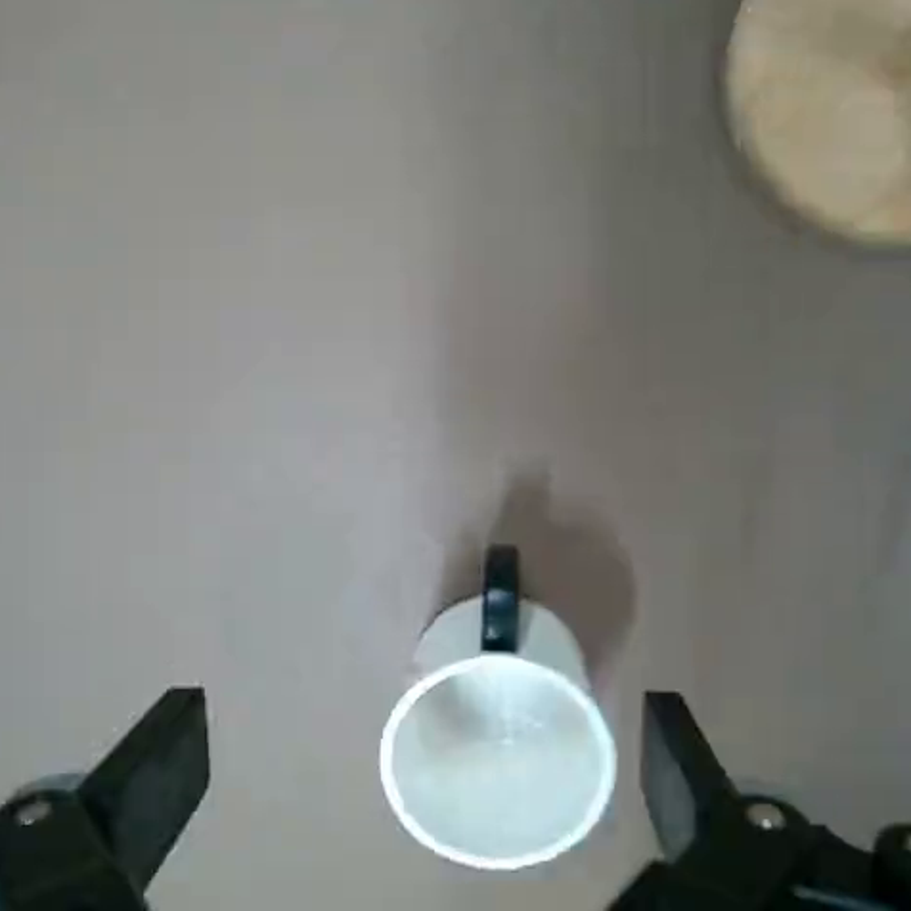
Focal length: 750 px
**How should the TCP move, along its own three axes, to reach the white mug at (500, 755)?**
Right 2.0 centimetres, down 11.4 centimetres and forward 18.5 centimetres

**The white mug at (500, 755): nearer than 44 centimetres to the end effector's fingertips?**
Yes

